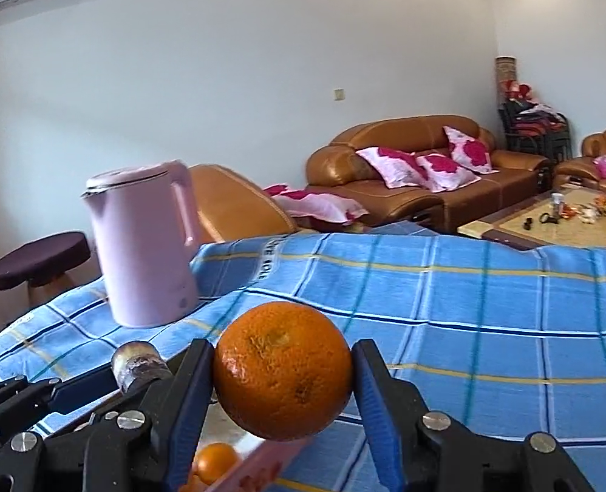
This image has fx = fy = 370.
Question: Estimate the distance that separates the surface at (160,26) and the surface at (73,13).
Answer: 0.591 m

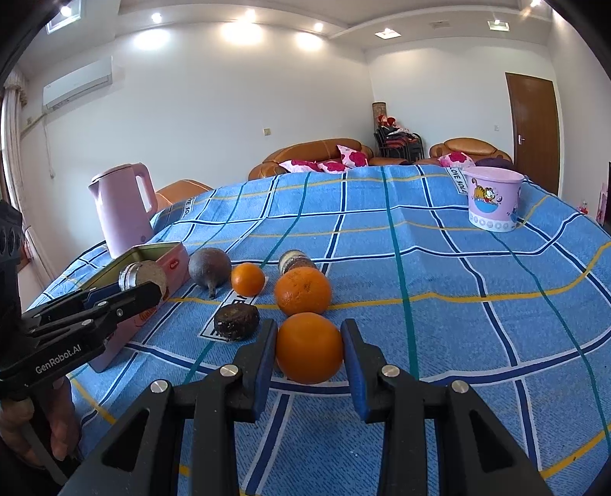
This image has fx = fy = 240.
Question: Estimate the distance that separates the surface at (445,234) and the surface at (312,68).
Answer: 3.699 m

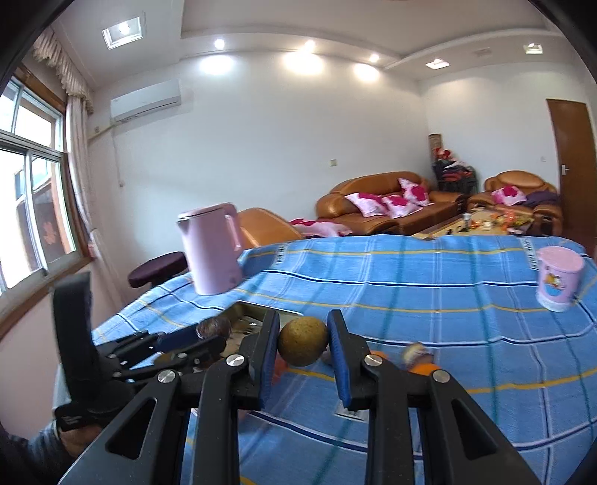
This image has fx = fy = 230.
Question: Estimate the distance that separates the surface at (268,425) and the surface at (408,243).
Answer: 0.430 m

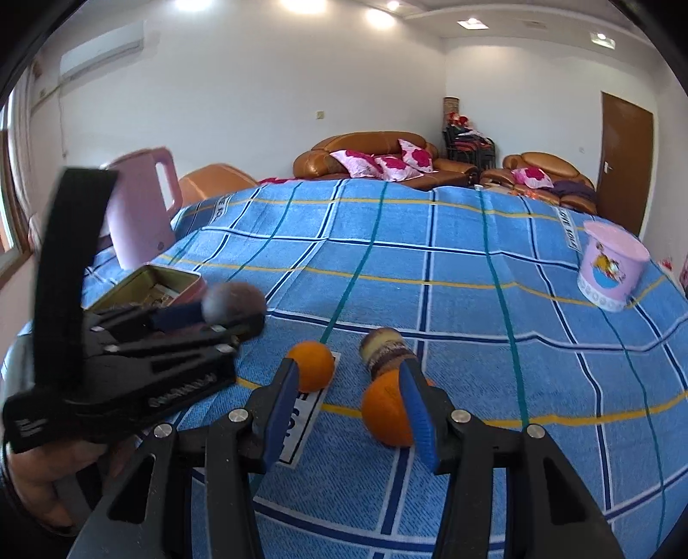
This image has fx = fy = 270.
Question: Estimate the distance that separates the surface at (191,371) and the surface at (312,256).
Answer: 0.254 m

